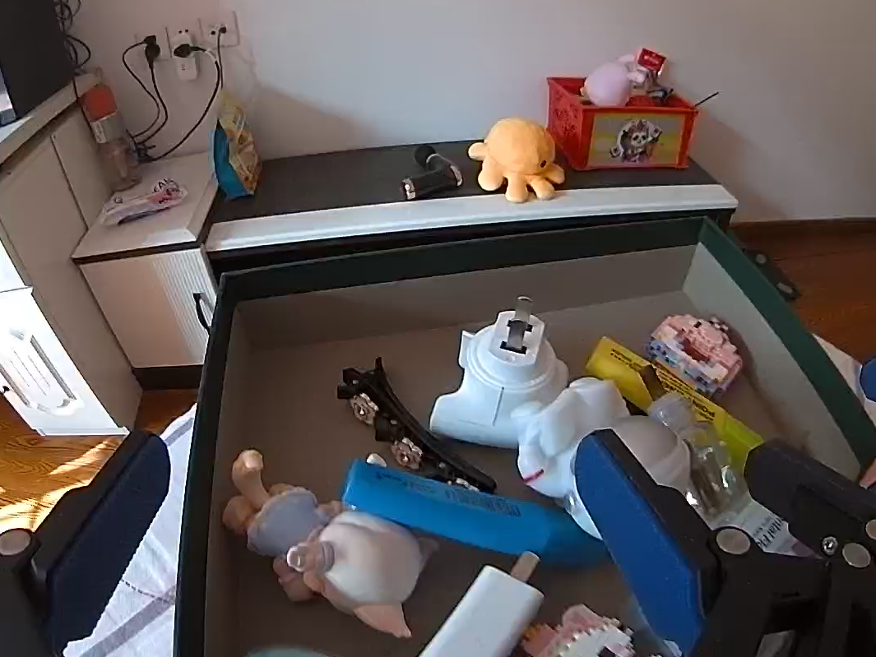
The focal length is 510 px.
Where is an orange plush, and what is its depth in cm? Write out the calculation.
Pixel: (518, 150)
Edges: (502, 120), (527, 198)
Span in pixels = sqrt((527 - 502)^2 + (198 - 120)^2) = 82 px
Actual span: about 16.6 cm
Distance from the camera = focal length * actual span / span in pixels = 510 * 16.6 / 82 = 103.2 cm
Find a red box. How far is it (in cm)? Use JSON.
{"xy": [646, 132], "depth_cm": 100.3}
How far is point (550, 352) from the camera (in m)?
0.197
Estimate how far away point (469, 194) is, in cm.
100.0
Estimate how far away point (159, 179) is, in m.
1.084
